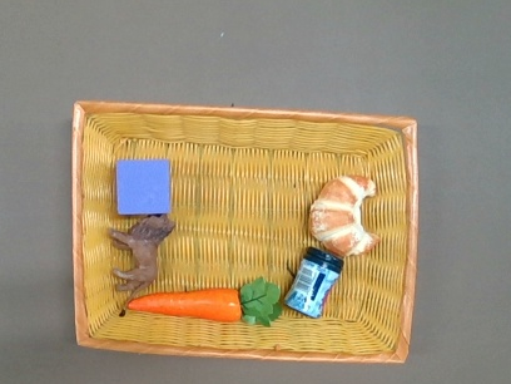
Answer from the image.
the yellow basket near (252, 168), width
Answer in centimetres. Approximately 39.4 centimetres.
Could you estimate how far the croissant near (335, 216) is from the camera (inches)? The depth is 22.4 inches.
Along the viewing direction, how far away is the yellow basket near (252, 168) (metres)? Close to 0.607 metres.
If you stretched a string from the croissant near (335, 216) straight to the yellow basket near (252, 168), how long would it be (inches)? Straight line: 4.6 inches.
